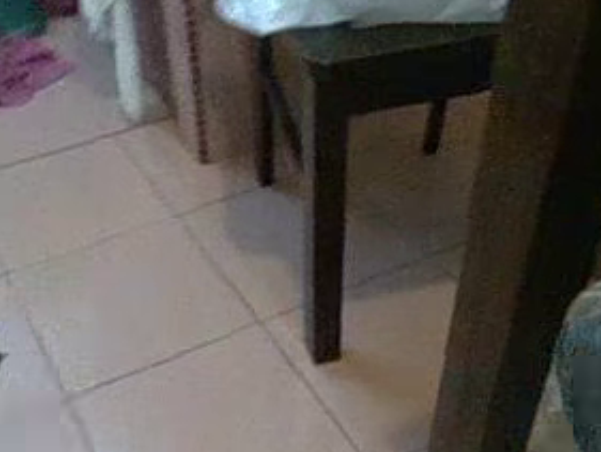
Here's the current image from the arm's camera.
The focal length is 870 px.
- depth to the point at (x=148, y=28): 1.395 m
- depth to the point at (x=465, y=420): 0.732 m
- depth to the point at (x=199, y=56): 1.280 m
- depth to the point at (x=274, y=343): 1.085 m
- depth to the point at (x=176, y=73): 1.344 m
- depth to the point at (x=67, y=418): 0.999 m
